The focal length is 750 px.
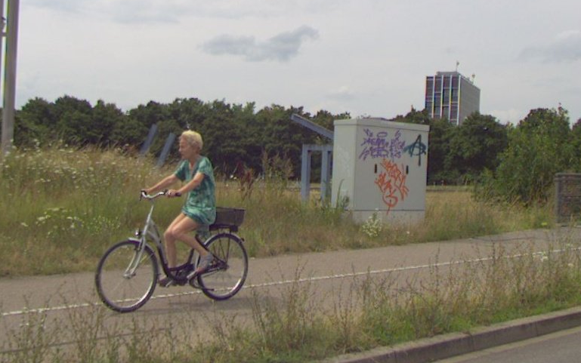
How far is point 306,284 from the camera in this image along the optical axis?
8.39 m

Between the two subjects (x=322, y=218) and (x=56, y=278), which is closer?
(x=56, y=278)

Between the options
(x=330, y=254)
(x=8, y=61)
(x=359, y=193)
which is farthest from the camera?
(x=8, y=61)

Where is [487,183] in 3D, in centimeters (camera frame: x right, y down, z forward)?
(561, 3, 2184)

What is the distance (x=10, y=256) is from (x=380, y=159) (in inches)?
312

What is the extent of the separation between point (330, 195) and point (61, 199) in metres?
5.48

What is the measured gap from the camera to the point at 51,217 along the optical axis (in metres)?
11.0

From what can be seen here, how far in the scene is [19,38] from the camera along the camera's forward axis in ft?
57.4

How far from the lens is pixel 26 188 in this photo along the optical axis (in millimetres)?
11974

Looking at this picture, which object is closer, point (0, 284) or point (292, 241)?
point (0, 284)

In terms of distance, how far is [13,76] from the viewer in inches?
690

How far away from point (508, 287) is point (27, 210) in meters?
6.93

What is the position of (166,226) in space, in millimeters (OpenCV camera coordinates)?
(-1176, 409, 7032)

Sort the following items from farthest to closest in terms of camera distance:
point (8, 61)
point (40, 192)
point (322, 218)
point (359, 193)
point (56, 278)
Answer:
1. point (8, 61)
2. point (359, 193)
3. point (322, 218)
4. point (40, 192)
5. point (56, 278)

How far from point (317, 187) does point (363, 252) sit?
5.50 m

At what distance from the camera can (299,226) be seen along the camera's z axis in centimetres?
1269

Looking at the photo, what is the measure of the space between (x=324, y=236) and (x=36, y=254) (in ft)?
15.7

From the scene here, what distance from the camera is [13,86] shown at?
57.5 feet

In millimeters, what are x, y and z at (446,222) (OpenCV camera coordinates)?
(2755, 689, 13506)

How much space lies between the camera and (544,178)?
67.1 feet

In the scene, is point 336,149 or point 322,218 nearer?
point 322,218

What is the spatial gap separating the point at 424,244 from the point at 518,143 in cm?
981

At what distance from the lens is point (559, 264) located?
859cm
